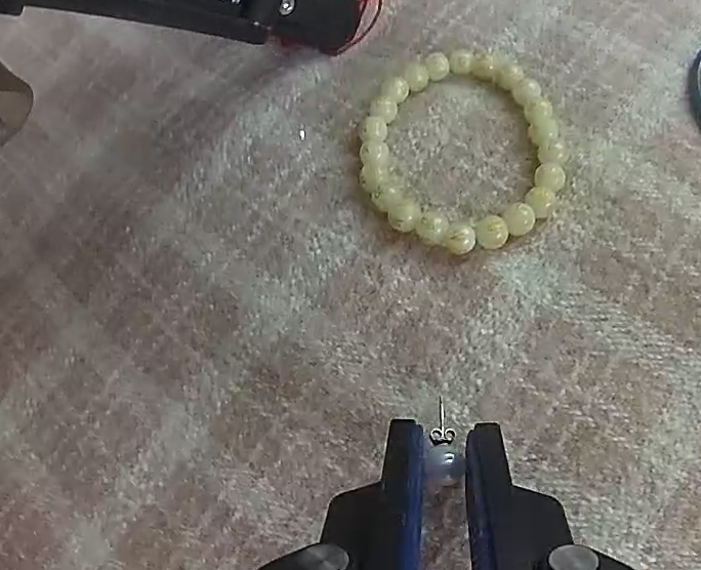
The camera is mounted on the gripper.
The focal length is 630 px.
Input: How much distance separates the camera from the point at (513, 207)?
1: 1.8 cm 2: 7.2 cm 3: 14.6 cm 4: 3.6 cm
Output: 3
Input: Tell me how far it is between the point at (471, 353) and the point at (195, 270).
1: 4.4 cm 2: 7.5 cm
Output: 2
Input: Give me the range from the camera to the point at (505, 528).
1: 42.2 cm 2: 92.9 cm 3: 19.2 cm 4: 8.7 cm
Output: 4
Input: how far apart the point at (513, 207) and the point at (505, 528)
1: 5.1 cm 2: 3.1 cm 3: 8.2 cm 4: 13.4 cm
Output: 3
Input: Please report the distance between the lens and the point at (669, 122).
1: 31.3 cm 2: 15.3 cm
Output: 2
